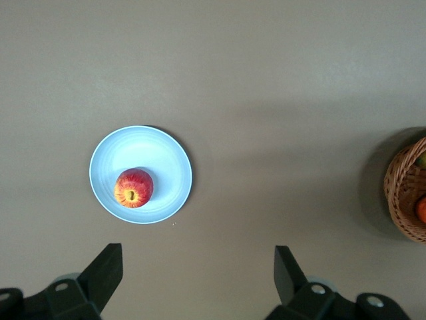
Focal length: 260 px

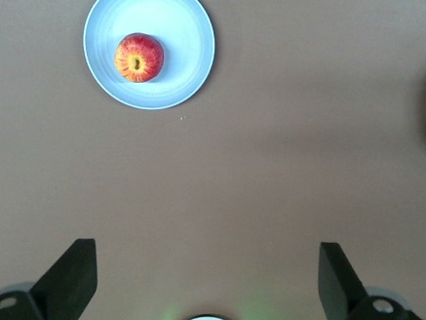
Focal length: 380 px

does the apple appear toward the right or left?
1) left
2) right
1)
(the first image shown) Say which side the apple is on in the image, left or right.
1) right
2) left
2)
